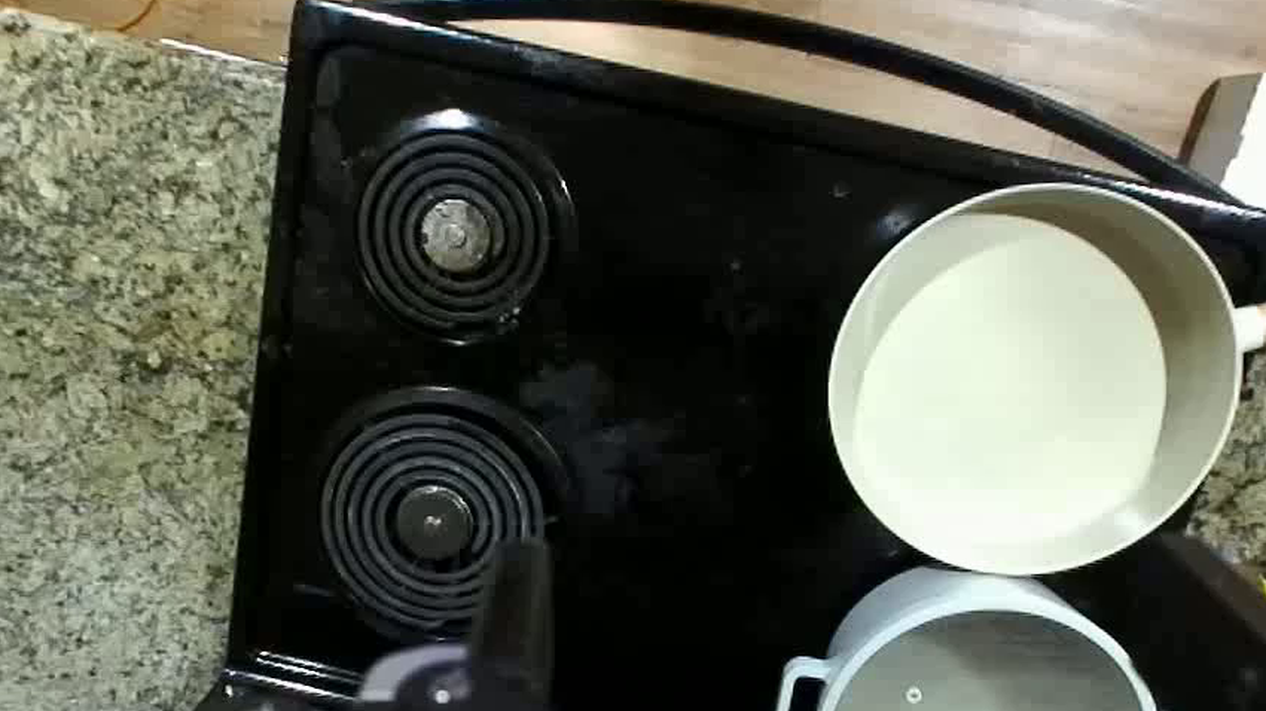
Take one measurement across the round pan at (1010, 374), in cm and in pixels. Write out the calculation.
True size ≈ 20.4 cm
Edges: (1019, 186), (1218, 455)
Apparent size = √((1218 − 1019)² + (455 − 186)²) = 335 px
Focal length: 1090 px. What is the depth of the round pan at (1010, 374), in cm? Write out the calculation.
Depth = focal length × true size ÷ apparent size = 1090 × 20.4 ÷ 335 = 66.4 cm
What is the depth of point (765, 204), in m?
0.683
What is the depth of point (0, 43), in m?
0.711
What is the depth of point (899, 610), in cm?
72.3
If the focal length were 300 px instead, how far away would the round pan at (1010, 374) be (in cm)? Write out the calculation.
Depth = focal length × true size ÷ apparent size = 300 × 20.4 ÷ 335 = 18.3 cm
